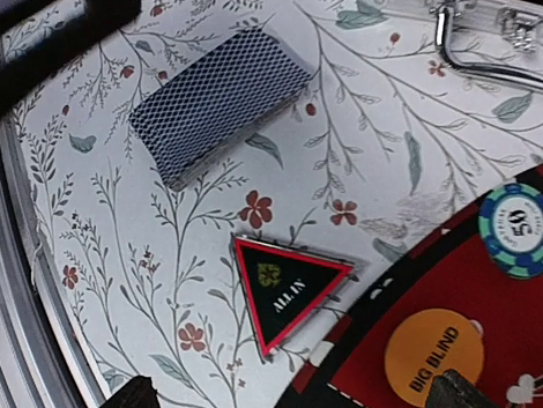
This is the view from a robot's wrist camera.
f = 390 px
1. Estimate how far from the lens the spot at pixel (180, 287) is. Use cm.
20.8 cm
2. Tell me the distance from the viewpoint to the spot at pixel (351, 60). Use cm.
22.0 cm
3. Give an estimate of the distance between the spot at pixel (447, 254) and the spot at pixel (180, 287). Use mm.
140 mm
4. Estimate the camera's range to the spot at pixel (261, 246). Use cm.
19.3 cm
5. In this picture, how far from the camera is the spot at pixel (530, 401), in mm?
150 mm
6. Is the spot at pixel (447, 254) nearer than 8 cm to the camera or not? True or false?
false
